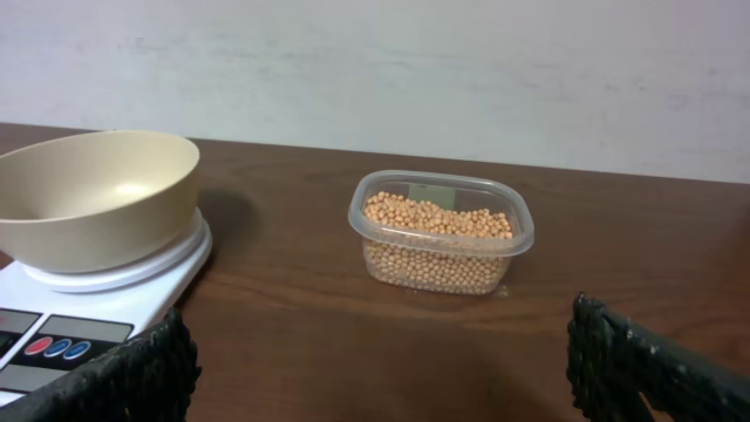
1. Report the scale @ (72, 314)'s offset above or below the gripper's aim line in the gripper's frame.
Move the gripper 11.6 centimetres down.
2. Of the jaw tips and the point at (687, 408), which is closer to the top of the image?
The jaw tips are closer to the top edge than the point at (687, 408).
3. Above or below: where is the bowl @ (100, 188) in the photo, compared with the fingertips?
In the photo, the bowl @ (100, 188) is above the fingertips.
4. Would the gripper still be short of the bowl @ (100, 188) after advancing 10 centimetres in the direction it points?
yes
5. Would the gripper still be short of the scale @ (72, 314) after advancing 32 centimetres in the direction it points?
no
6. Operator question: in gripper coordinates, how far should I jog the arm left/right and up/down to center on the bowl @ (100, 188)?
It's 27.0 centimetres left and 6.5 centimetres down in the gripper's frame.
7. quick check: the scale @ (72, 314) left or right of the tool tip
Pretty sure it's left.
